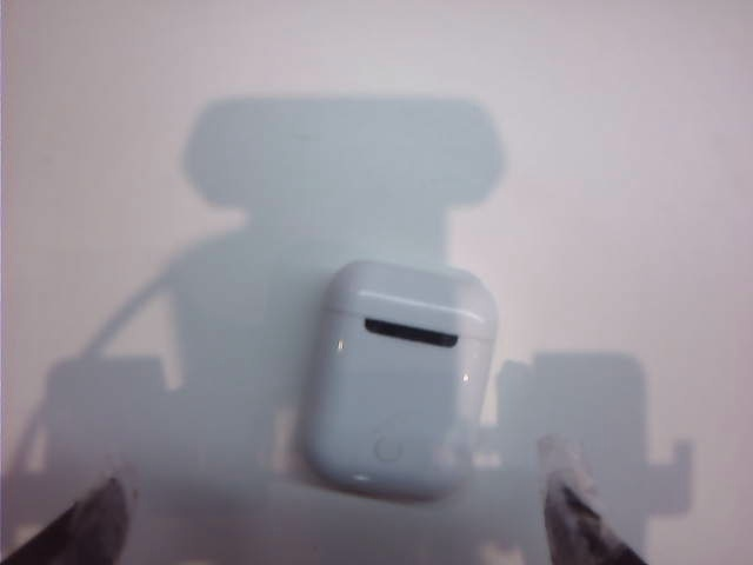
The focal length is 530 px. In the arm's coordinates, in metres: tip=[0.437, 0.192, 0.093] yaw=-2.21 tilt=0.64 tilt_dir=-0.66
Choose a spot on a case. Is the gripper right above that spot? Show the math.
Case: at (400, 377)
Going straight down, the gripper lands at: (343, 453)
Offset right in the picture ≈ 0.012 m
Offset up in the picture ≈ 0.018 m
Picture right, in the arm's axes = (cos(yaw), sin(yaw)) = (cos(-2.21), sin(-2.21)) = (-0.597, -0.803)
Picture up, in the arm's axes = (-sin(yaw), cos(yaw)) = (0.803, -0.597)
Move = offset right × picture right + offset up × picture up = 0.012 × (-0.597, -0.803) + 0.018 × (0.803, -0.597) = (0.007, -0.020) m
Goal = tip + move = (0.437, 0.192) + (0.007, -0.020) = (0.444, 0.172) m
Distance to move = √(0.007² + (-0.020)²) = 0.021 m
Lined up (within 0.02 m)? 0.021 ≥ 0.02, so no
